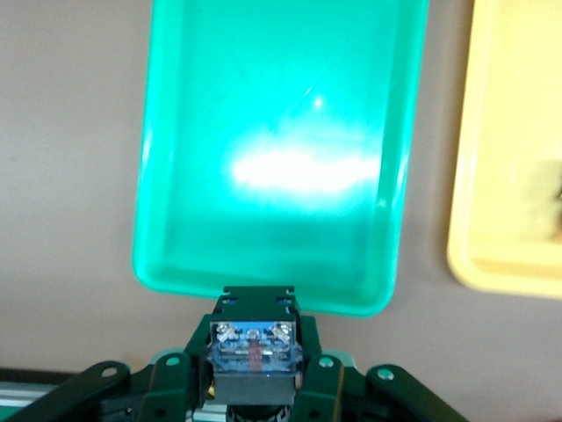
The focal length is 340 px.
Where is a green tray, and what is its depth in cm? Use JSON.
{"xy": [282, 101], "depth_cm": 33.6}
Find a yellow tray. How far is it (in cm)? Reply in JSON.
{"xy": [506, 214], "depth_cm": 32.5}
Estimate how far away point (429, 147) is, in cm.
32.8
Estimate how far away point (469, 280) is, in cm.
30.6
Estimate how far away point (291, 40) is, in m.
0.33
